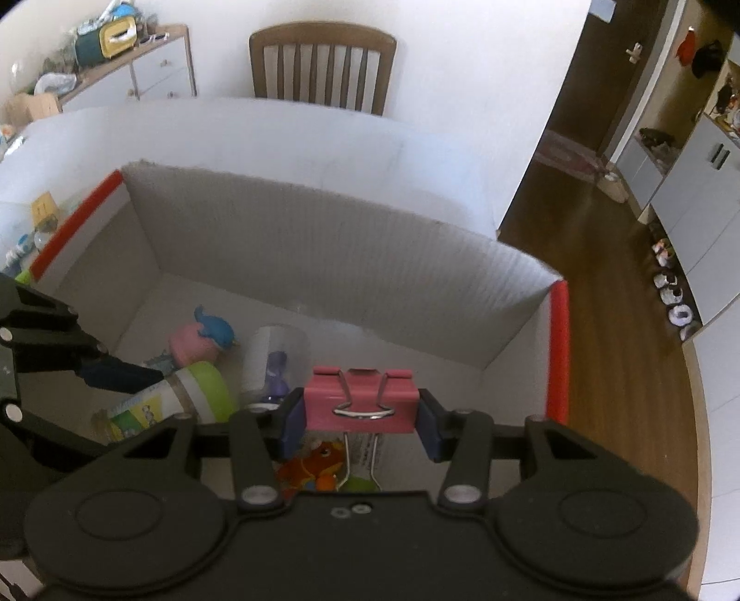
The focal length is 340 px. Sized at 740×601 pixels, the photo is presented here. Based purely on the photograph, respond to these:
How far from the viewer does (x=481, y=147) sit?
3.494 ft

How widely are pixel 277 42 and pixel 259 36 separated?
0.062 m

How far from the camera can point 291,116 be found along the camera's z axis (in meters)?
0.428

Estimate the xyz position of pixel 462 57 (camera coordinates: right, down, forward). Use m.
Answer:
(0.305, -0.798, 0.809)

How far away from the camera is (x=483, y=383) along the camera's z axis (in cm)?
23.2

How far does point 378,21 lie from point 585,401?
1.485m

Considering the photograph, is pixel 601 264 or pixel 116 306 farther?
pixel 601 264

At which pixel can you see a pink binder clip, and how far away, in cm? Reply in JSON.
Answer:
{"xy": [362, 400], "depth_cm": 13.3}

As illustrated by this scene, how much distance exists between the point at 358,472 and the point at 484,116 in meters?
1.161

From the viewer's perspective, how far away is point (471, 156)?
411mm

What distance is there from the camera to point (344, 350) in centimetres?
24.3

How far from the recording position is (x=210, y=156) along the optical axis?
36.8 cm

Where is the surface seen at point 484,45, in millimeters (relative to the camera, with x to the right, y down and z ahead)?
(364, -818, 750)

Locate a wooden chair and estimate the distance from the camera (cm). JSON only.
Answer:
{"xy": [324, 65], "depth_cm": 91.5}

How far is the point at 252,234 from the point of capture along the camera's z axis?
0.203 meters

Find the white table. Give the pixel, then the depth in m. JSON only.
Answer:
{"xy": [278, 134], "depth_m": 0.398}

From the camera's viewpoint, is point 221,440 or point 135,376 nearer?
point 221,440

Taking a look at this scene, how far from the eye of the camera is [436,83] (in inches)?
35.75

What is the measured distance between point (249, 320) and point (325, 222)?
0.356ft

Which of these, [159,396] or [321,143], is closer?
[159,396]
